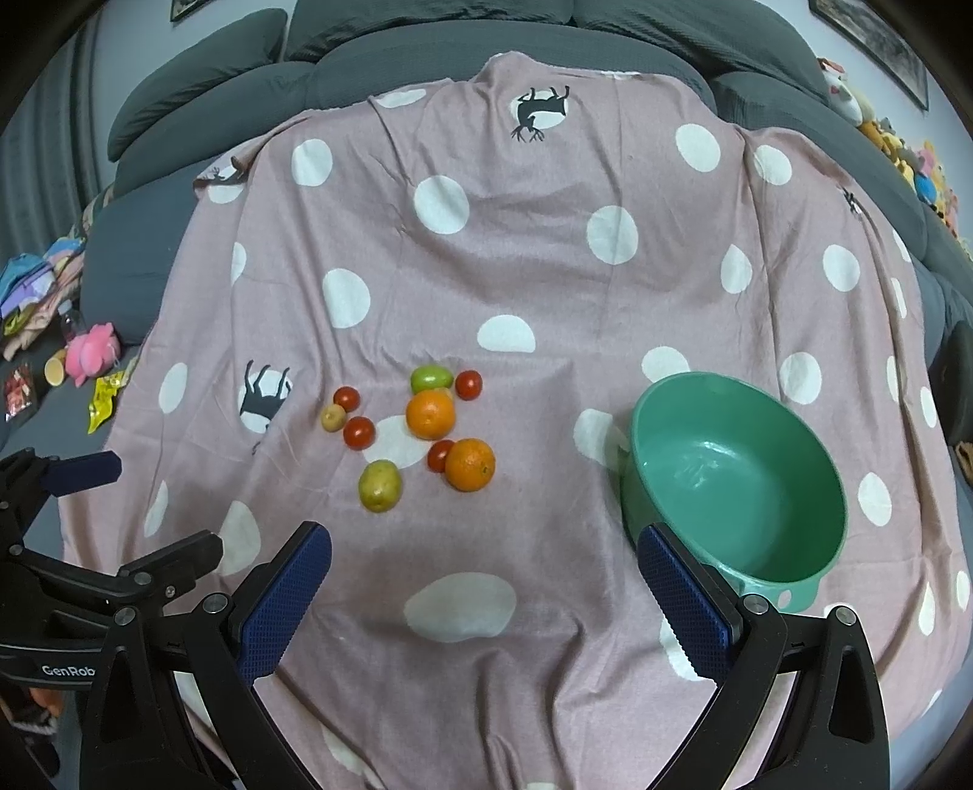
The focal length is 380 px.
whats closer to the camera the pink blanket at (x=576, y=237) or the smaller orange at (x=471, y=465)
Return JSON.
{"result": "smaller orange"}
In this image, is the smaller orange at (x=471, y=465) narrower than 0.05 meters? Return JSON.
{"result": true}
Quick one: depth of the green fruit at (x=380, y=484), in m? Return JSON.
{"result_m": 0.274}
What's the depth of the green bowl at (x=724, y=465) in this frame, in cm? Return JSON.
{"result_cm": 30.9}
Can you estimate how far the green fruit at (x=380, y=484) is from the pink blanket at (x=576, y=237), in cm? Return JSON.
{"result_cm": 33.3}
